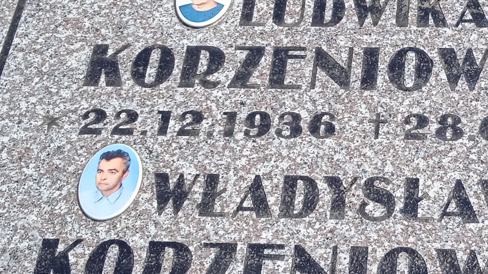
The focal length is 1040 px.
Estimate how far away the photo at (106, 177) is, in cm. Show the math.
Edge pixels: (111, 144), (111, 218)
Physical size ≈ 7.0 cm
Apparent size = 218 - 144 = 74 px
Depth = focal length * physical size / apparent size = 1040 * 7.0 / 74 = 98.4 cm
